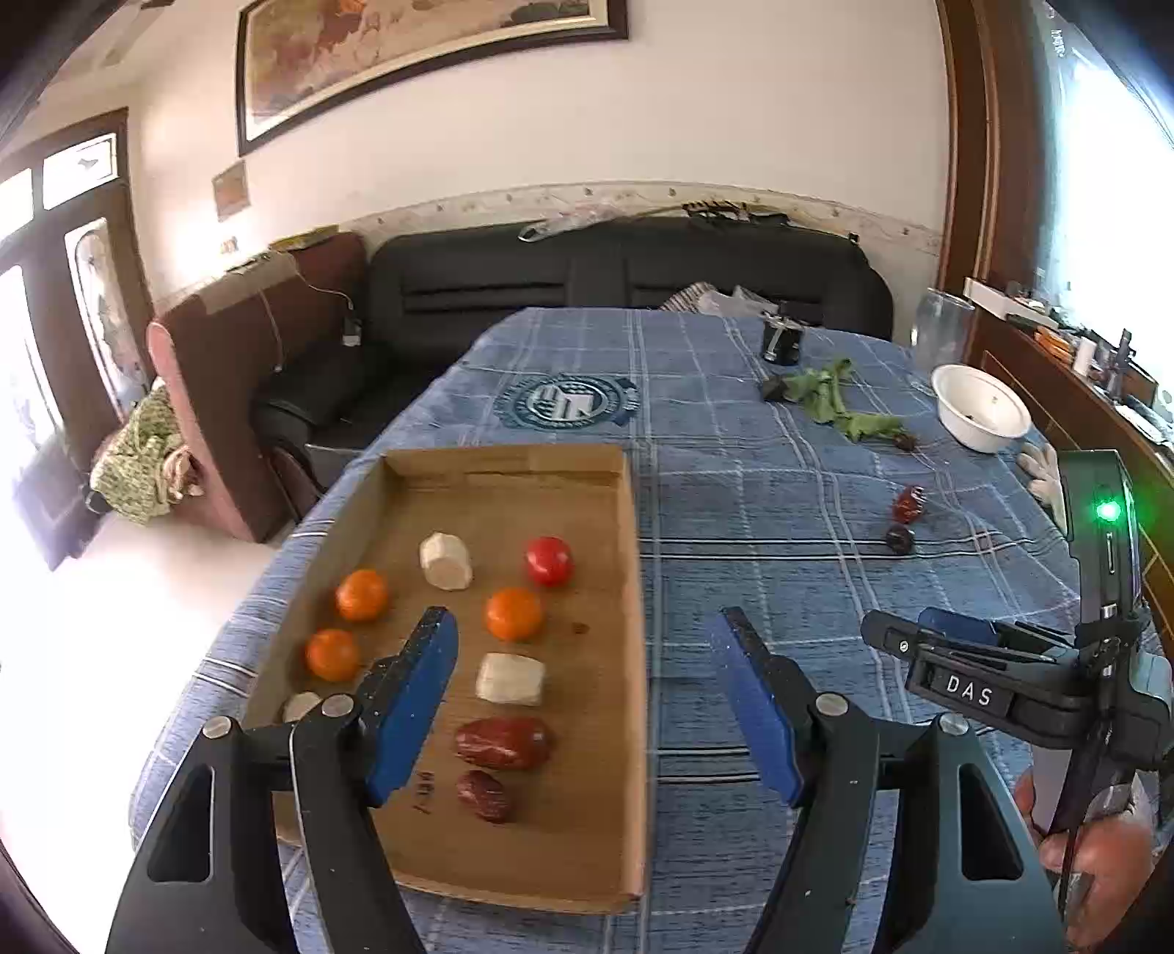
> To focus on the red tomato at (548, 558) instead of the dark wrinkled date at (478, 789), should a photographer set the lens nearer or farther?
farther
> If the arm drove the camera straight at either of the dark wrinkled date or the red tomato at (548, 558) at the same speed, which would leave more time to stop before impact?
the red tomato
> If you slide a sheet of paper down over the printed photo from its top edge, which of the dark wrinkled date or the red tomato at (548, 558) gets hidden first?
the red tomato
